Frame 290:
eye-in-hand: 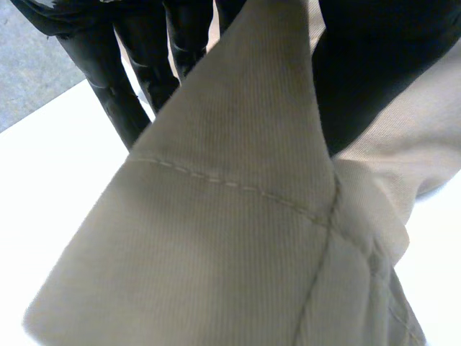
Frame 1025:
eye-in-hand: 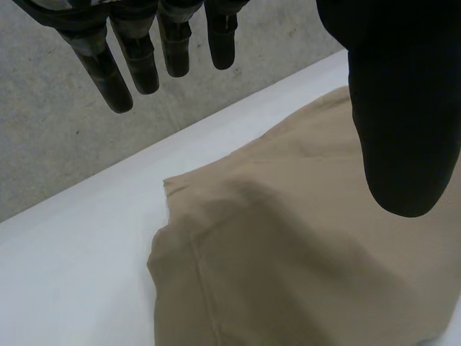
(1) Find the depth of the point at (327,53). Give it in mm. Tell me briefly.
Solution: Depth: 872 mm.
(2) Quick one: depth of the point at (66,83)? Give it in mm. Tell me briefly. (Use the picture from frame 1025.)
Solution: I'd estimate 588 mm.
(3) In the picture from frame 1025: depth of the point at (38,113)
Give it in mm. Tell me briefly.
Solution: Depth: 578 mm.
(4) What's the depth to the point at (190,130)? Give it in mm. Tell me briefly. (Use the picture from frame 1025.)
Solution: That's 679 mm.
